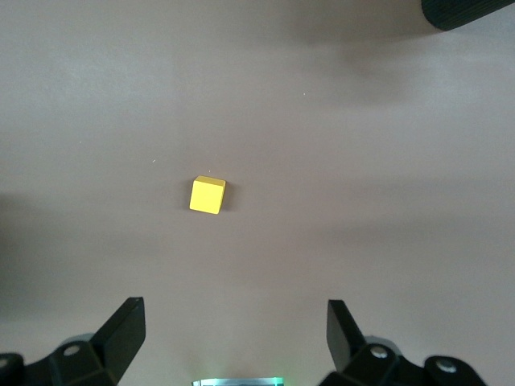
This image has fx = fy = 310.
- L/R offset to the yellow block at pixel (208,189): Left: 71mm
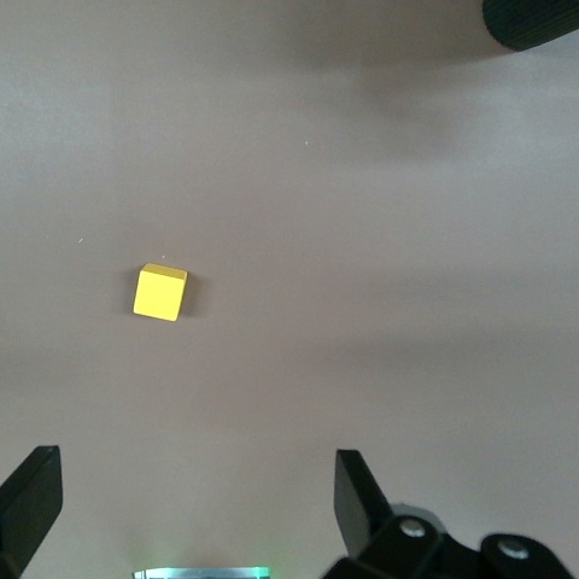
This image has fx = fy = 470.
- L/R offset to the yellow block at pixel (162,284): Left: 64mm
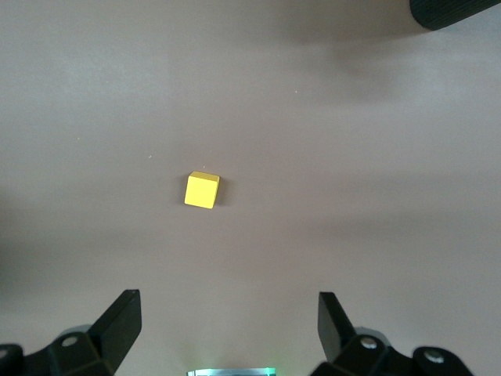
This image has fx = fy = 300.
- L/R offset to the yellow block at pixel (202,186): Left: 71mm
